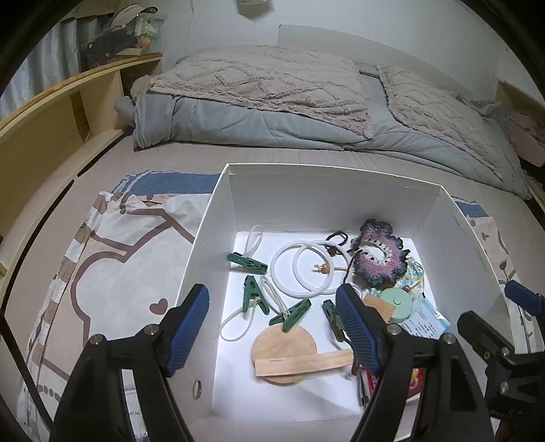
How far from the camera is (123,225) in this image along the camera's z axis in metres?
0.288

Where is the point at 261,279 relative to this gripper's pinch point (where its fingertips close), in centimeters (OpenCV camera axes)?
(-1.1, 2.4, 12.7)

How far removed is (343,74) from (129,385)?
0.910 m

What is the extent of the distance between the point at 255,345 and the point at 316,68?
2.549 ft

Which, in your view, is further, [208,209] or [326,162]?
[326,162]

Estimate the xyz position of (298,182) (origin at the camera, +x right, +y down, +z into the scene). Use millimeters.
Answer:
(34, -61, 246)

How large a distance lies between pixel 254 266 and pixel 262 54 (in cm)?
74.6

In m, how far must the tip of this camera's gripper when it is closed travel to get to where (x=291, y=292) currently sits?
0.122

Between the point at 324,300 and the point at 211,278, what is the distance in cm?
13.7

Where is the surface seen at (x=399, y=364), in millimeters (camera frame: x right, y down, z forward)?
(43, 45, 50)

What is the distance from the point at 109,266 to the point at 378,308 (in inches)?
14.75

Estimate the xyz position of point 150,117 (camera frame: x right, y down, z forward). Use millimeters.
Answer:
(-340, -327, 457)

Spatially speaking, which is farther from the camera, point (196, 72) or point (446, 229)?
point (196, 72)

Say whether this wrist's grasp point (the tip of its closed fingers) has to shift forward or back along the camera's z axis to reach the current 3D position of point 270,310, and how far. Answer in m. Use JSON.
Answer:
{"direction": "forward", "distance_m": 0.102}

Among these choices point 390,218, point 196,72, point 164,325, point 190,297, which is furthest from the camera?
point 196,72

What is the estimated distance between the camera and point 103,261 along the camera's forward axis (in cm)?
24.7

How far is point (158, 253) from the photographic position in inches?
10.98

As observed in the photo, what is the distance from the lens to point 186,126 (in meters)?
0.495

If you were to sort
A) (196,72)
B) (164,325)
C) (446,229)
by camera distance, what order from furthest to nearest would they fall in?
1. (196,72)
2. (446,229)
3. (164,325)

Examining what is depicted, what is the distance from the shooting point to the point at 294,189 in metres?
0.255

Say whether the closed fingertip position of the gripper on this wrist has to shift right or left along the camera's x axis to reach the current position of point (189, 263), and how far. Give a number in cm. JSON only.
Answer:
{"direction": "left", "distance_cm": 5.9}

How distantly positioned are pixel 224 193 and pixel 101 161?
1.882 feet

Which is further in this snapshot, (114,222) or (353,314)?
(114,222)

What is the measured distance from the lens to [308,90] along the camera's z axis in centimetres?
50.2

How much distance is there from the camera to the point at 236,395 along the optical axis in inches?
6.54

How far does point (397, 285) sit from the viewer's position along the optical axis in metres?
0.241

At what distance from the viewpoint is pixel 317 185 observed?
0.248 m
